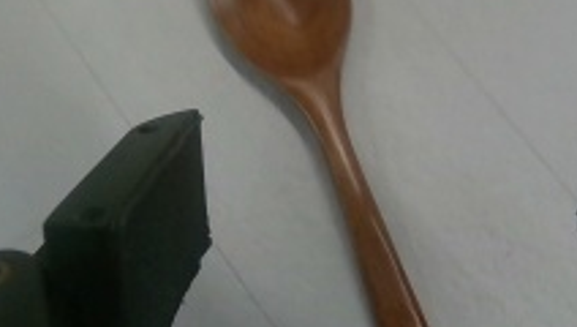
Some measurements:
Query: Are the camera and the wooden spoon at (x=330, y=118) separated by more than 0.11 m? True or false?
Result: true
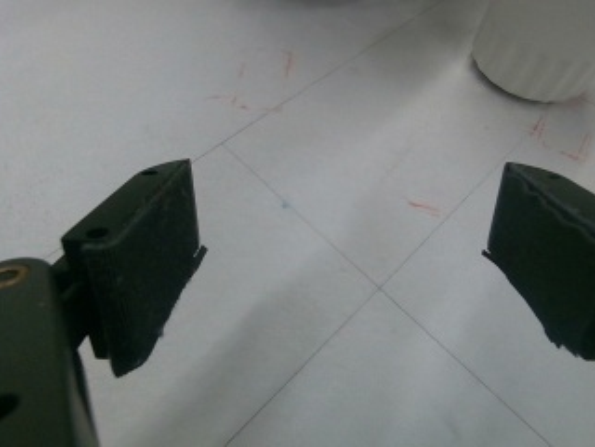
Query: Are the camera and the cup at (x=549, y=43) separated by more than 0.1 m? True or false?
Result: true
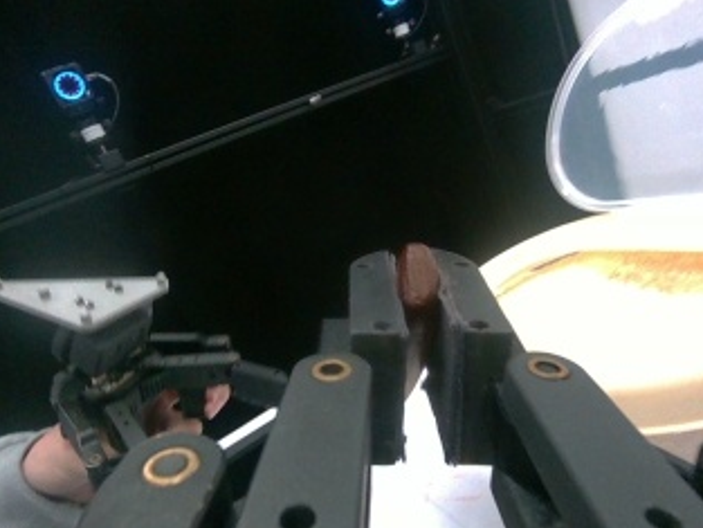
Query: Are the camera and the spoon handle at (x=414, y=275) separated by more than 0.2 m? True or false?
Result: false
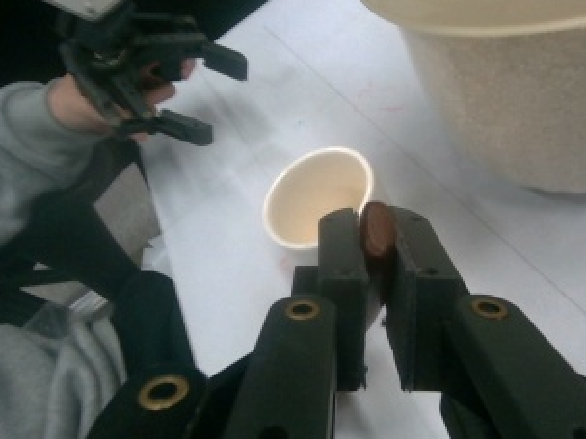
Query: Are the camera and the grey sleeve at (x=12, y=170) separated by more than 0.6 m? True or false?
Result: false
